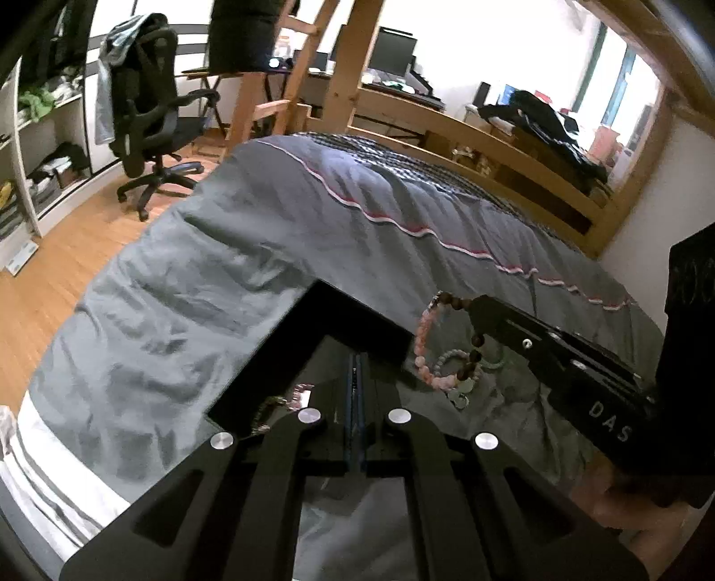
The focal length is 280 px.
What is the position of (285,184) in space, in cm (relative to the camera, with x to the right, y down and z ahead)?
(-9.4, -15.4, 34.6)

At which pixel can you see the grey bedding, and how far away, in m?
(187, 286), 0.250 m

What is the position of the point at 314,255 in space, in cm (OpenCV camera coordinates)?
(-5.2, -5.3, 34.7)

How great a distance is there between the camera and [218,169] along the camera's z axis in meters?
0.299

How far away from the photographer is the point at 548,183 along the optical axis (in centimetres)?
71.5

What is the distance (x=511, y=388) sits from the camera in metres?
0.328

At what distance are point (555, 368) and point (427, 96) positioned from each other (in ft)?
6.427

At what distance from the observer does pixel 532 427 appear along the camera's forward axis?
288mm

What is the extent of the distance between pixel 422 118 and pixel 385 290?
0.658m

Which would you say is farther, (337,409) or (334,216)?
(334,216)

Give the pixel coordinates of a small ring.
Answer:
[460,398]

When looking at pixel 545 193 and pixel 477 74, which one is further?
pixel 477 74

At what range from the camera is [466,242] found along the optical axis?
0.481 m

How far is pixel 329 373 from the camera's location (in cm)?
28.6

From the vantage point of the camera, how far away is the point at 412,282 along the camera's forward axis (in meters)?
0.383

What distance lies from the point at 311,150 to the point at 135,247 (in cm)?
35.2

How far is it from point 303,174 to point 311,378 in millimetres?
294

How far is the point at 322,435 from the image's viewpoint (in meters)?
0.073

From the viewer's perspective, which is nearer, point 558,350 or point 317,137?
point 558,350
